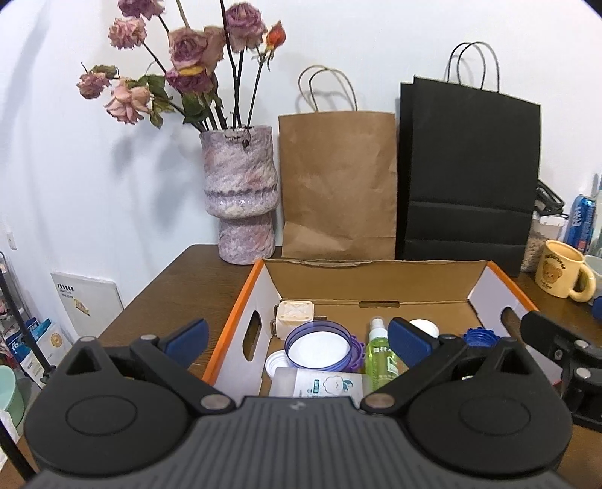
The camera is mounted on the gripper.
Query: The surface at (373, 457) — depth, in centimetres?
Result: 4.1 cm.
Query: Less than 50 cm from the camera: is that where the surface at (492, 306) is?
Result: Yes.
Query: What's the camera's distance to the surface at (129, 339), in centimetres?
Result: 31.3 cm.
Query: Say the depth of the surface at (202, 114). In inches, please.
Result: 15.6 in.
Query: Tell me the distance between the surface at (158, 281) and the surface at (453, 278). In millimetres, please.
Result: 476 mm.
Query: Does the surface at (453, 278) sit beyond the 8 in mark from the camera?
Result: Yes.
